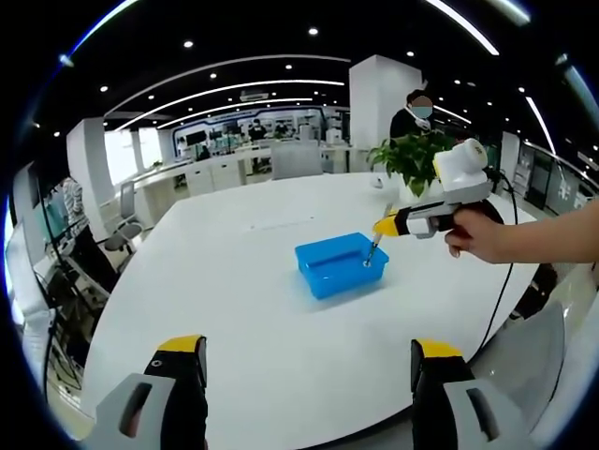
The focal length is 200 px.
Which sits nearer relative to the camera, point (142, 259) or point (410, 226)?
point (410, 226)

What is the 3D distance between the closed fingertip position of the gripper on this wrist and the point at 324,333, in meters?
0.21

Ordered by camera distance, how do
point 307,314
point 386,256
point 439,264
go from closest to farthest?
point 307,314, point 386,256, point 439,264

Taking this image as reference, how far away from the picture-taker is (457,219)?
0.641 ft

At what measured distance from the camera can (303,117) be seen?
4343mm

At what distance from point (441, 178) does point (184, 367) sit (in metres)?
0.28

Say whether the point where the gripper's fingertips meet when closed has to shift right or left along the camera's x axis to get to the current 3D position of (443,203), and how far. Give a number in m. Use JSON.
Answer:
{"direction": "right", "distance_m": 0.172}

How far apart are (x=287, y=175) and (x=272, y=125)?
365.5cm

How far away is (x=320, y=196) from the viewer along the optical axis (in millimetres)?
828

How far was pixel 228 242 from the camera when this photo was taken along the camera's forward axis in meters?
0.55

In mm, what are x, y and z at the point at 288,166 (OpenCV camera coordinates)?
(-175, -637, 1584)

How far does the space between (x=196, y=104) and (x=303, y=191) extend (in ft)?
15.46

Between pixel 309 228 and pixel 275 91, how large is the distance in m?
4.71

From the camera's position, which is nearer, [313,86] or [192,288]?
[192,288]

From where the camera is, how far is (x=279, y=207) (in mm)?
749

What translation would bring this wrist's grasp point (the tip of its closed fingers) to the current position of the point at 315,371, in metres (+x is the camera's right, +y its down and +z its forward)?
(0.006, 0.130, 0.128)

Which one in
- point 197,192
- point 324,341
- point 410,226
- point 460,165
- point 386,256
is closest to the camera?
point 460,165

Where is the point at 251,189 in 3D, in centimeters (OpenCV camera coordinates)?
(-30.6, -27.3, 98.6)

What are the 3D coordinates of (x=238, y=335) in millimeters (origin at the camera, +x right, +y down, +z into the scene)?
(-122, 160, 298)

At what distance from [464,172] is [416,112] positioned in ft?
4.69

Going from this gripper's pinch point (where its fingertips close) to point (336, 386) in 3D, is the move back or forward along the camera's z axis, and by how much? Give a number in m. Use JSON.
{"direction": "forward", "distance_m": 0.105}

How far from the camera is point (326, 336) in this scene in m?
0.30

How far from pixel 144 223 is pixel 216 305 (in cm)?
276.0

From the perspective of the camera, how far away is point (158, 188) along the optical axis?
2266mm

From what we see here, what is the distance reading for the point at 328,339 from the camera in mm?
290

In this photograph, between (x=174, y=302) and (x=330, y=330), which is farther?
(x=174, y=302)

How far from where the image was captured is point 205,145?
3.69 m
